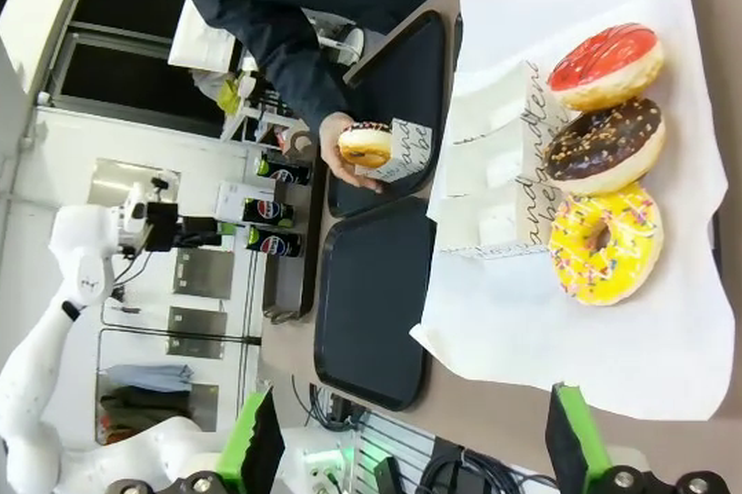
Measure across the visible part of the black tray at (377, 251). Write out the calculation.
Real size ≈ 25.4 cm
Edges: (369, 401), (377, 208)
Apparent size = √((377 − 369)² + (401 − 208)²) = 193 px
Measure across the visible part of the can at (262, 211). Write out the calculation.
Real size ≈ 9.4 cm
Edges: (243, 209), (292, 216)
Apparent size = √((292 − 243)² + (216 − 209)²) = 49 px
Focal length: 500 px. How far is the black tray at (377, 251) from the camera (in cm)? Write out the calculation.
Distance from the camera = focal length × real size ÷ apparent size = 500 × 25.4 ÷ 193 = 65.8 cm
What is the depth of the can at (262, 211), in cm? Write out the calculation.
Distance from the camera = focal length × real size ÷ apparent size = 500 × 9.4 ÷ 49 = 95.9 cm
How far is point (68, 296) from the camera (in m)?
0.709
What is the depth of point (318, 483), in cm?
96.3
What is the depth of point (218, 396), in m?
3.596
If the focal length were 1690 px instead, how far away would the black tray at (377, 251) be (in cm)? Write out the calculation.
Distance from the camera = focal length × real size ÷ apparent size = 1690 × 25.4 ÷ 193 = 222.4 cm
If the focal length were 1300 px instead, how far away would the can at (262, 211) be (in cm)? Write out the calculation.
Distance from the camera = focal length × real size ÷ apparent size = 1300 × 9.4 ÷ 49 = 249.4 cm
